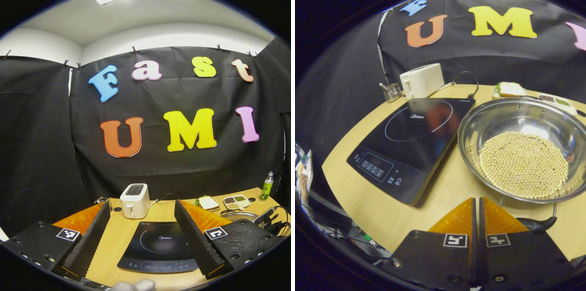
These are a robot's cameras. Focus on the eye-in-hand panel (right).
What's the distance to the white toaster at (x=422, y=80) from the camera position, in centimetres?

approx. 48.1 cm

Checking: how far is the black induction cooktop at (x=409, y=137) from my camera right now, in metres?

approx. 0.275 m

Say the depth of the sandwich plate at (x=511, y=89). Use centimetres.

approx. 41.8 cm

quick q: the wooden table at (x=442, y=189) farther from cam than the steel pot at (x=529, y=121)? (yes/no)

no

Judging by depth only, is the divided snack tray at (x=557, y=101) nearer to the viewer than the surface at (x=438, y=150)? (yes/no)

no

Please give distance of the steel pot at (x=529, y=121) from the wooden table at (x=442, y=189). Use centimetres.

approx. 27.0 cm

